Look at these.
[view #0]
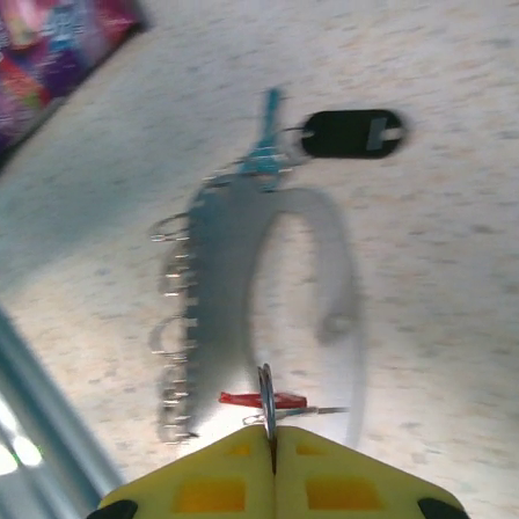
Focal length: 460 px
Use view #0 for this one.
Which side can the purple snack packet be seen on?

Left

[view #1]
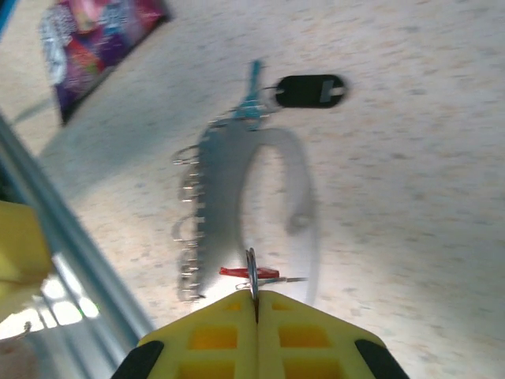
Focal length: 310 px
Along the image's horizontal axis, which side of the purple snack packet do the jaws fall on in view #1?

Right

